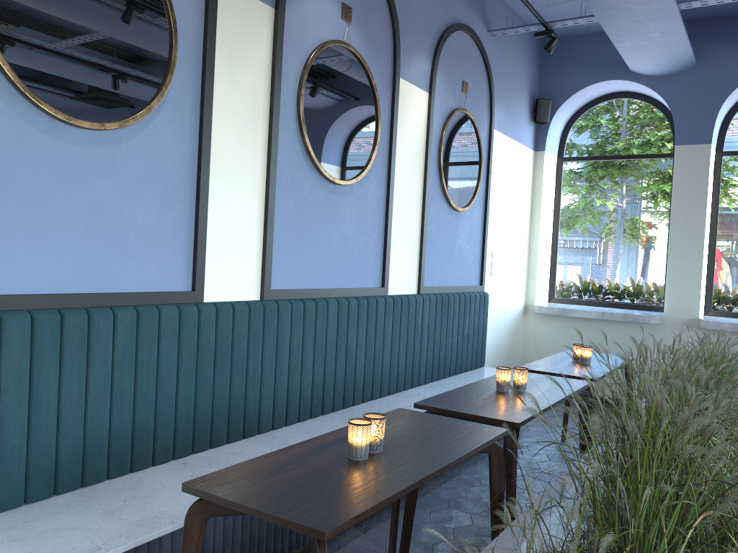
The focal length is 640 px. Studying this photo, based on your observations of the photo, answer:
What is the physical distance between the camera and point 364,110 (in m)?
4.10

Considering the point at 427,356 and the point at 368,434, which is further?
the point at 427,356

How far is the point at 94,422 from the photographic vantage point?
8.21 ft

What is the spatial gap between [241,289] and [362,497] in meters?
1.74

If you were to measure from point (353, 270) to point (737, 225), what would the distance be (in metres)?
4.50

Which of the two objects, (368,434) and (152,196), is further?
(152,196)

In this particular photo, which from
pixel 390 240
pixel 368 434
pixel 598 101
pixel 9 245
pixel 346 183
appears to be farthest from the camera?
pixel 598 101

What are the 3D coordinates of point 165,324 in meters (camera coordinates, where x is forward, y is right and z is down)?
(2.77, -0.88, 0.21)

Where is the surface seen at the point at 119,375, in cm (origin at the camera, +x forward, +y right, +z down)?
(259, -101, 40)

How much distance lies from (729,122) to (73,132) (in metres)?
6.34

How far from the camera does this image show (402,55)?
4.49 metres

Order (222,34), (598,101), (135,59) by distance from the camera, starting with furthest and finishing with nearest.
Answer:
(598,101), (222,34), (135,59)

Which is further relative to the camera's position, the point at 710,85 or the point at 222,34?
the point at 710,85

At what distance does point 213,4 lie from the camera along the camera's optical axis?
2.96m

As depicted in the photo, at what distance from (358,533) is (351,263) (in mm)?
1633

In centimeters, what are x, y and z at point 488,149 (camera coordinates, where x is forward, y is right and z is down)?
(590, 111, -118)

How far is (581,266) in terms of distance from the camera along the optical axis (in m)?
7.26

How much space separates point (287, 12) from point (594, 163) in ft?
15.7

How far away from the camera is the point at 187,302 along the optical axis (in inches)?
116

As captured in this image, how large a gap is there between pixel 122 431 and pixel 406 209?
8.80ft

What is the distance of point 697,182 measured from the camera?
6.20 metres

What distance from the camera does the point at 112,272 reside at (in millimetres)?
2619

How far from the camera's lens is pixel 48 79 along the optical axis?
2328 mm
